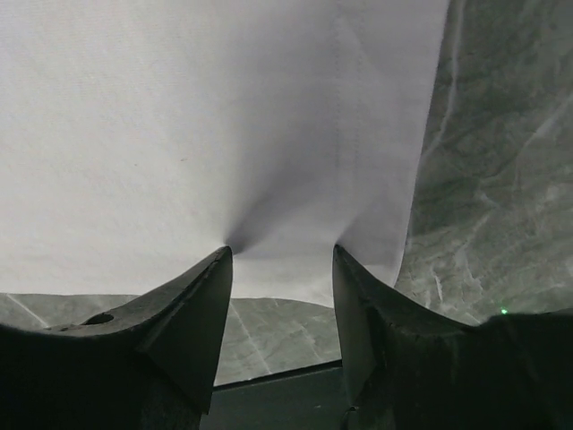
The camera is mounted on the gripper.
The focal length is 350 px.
Estimate the camera's range to the surface at (16, 52). Reply in plain English.
Answer:
It's about 10.2 cm away.
Estimate the camera's range to the surface at (540, 247). Reply in plain English.
Answer:
It's about 14.1 cm away.
Estimate the camera's range to the surface at (237, 193). Reply in plain English.
Answer:
It's about 13.2 cm away.
Estimate the camera's range to the surface at (475, 154). Reply in plain English.
Answer:
It's about 11.5 cm away.
Estimate the camera's range to the surface at (235, 366). Reply in plain English.
Answer:
It's about 23.9 cm away.
Estimate the camera's range to the surface at (515, 70). Reply in plain English.
Answer:
It's about 9.6 cm away.
Please report the distance between the lens and the surface at (201, 71). Reply in plain English.
Answer:
Maybe 10.2 cm.
